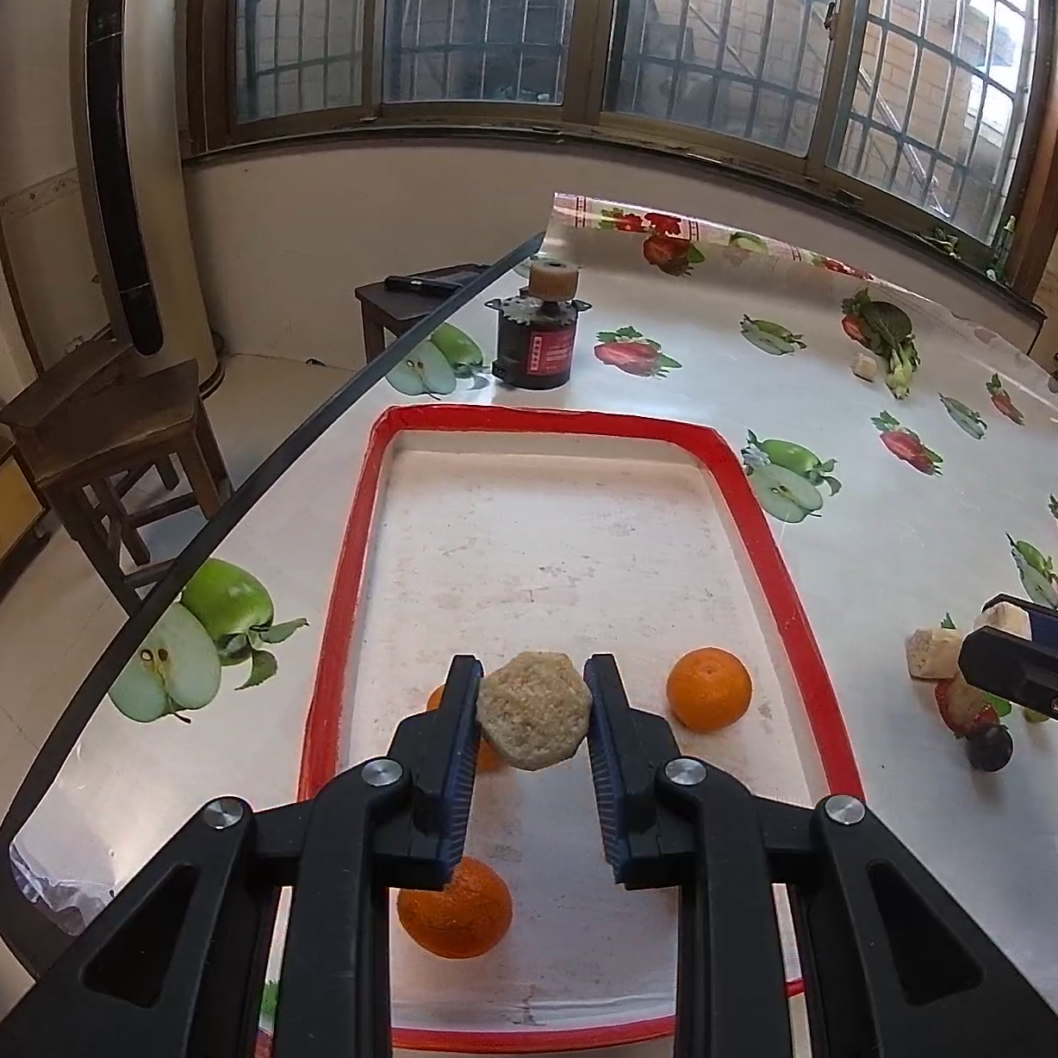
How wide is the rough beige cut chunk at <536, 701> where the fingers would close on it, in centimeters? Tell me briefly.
It's about 2.3 centimetres across.
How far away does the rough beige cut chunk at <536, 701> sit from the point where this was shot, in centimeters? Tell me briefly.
Approximately 10.3 centimetres.
